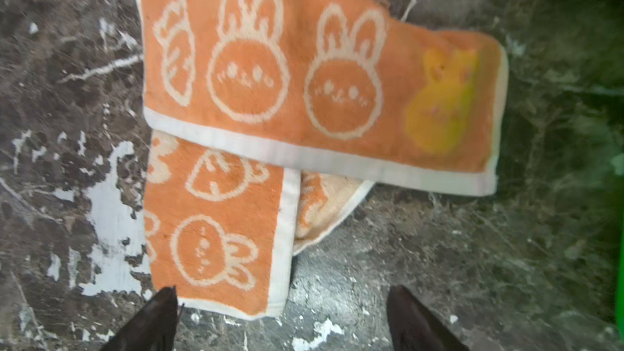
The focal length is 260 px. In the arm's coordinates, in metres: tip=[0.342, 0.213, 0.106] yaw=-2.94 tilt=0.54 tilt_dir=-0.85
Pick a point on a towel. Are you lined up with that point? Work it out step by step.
Towel: pixel (291, 81)
Going straight down, the gripper lands at: (313, 234)
Offset right in the image: about -0.006 m
Offset up in the image: about 0.087 m
Image right, in the arm's axes = (cos(yaw), sin(yaw)) = (cos(-2.94), sin(-2.94)) = (-0.980, -0.200)
Image up, in the arm's axes = (-sin(yaw), cos(yaw)) = (0.200, -0.980)
Move = offset right * image right + offset up * image up = -0.006 * (-0.980, -0.200) + 0.087 * (0.200, -0.980) = (0.023, -0.084) m
Goal = tip + move = (0.342, 0.213) + (0.023, -0.084) = (0.365, 0.129) m
Distance to move = sqrt(0.023^2 + (-0.084)^2) = 0.087 m
Lined up (within 0.02 m)? 0.087 >= 0.02, so no
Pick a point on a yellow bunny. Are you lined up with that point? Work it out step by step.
Yellow bunny: pixel (435, 114)
Going straight down, the gripper lands at: (313, 234)
Offset right in the image: about 0.071 m
Offset up in the image: about 0.070 m
Image right, in the arm's axes = (cos(yaw), sin(yaw)) = (cos(-2.94), sin(-2.94)) = (-0.980, -0.200)
Image up, in the arm's axes = (-sin(yaw), cos(yaw)) = (0.200, -0.980)
Move = offset right * image right + offset up * image up = 0.071 * (-0.980, -0.200) + 0.070 * (0.200, -0.980) = (-0.056, -0.083) m
Goal = tip + move = (0.342, 0.213) + (-0.056, -0.083) = (0.286, 0.130) m
Distance to move = sqrt((-0.056)^2 + (-0.083)^2) = 0.100 m
Lined up (within 0.02 m)? 0.100 >= 0.02, so no
